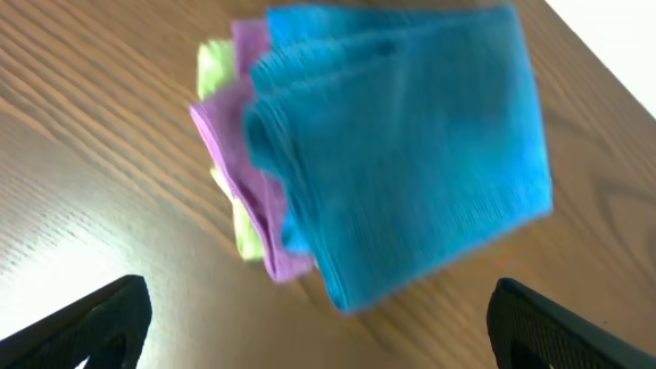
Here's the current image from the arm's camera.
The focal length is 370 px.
**Would you need to slide right to line up with the blue cloth located at x=395, y=122? (yes/no)**
Yes

**Determine the left-right offset of the purple cloth located at x=256, y=187 from the fingertips. No need to be exact.**
30 millimeters to the left or so.

**how far is the purple cloth located at x=256, y=187 in front of gripper along the direction its pointing
No need to be exact.**
97 millimeters from the fingertips.

**From the tips of the fingers, how far forward along the approach axis is the blue cloth located at x=395, y=122? No need to be exact.**
92 millimeters forward.

